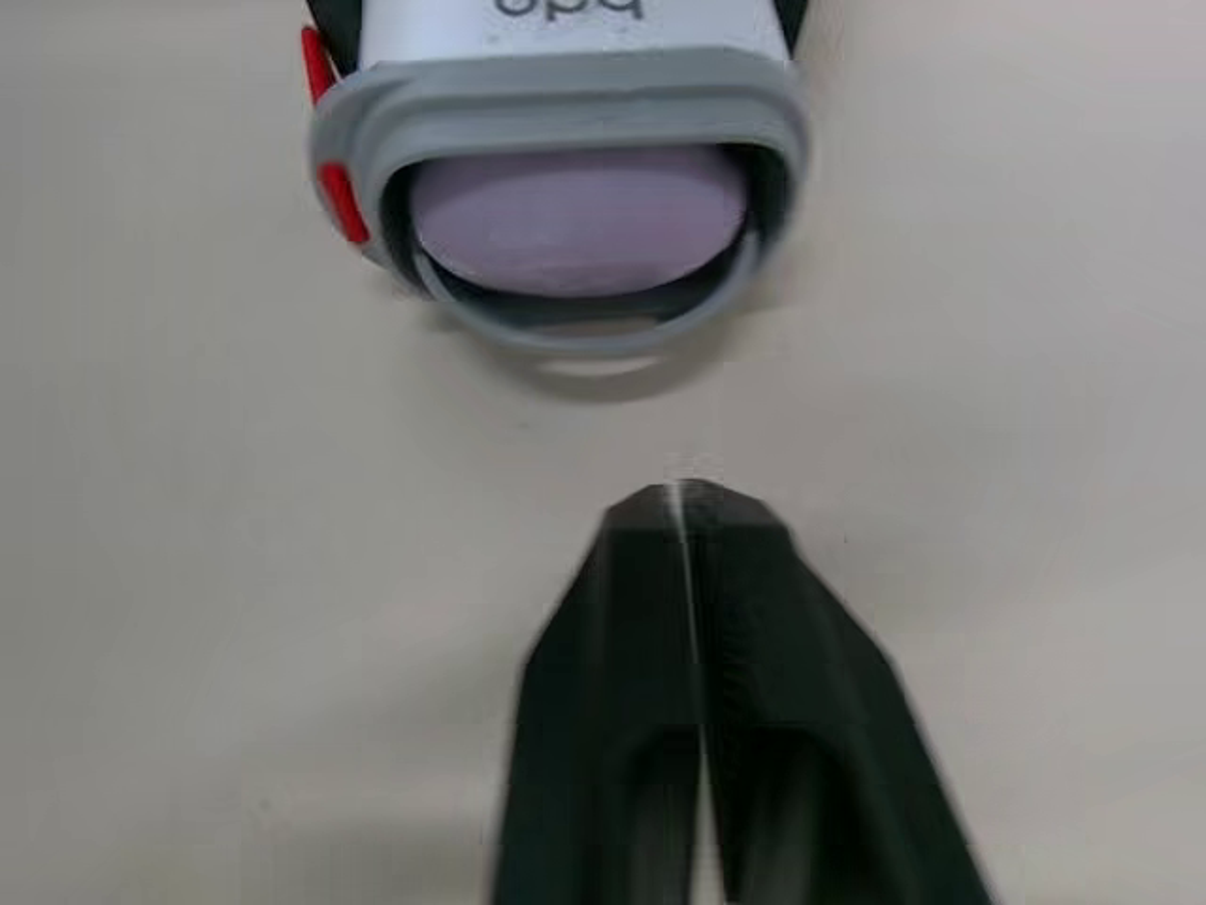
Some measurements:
Tip to tip, the purple soap measures about 1.9 inches.
Width-wise, the purple soap comes in at 0.8 inches.
Along the camera's viewing axis, the purple soap is 4.0 inches out.
